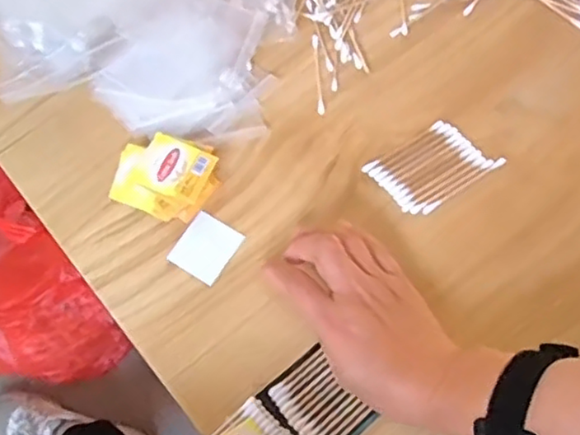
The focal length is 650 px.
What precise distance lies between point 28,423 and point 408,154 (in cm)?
65.1

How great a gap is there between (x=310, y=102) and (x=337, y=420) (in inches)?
9.29

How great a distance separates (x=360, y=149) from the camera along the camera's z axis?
48.4 cm

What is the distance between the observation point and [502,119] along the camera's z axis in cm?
48.1

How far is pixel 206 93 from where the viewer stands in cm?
48.7

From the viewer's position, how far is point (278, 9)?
52.3 cm

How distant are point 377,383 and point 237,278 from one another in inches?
4.91

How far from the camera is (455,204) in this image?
45.9 centimetres

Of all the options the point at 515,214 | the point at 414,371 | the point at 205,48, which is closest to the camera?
the point at 414,371

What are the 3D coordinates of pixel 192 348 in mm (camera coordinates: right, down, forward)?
(-65, 87, 429)

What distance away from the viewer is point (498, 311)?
0.420 m

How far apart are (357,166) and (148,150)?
15.2 cm

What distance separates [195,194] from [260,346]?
115mm

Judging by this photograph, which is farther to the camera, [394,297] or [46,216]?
[46,216]

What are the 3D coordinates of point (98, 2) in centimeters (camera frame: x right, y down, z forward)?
(-15.6, -17.5, 52.6)

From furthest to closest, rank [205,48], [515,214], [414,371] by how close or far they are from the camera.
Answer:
[205,48] > [515,214] > [414,371]

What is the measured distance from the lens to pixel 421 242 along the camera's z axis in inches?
17.60

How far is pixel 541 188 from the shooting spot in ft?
1.519

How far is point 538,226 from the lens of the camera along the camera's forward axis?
1.476 feet

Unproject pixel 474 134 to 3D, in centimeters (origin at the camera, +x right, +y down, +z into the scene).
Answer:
(13.6, -6.1, 47.8)

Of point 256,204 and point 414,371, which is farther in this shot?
point 256,204

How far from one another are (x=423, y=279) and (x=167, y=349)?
0.583ft

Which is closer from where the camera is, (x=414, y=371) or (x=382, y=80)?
(x=414, y=371)
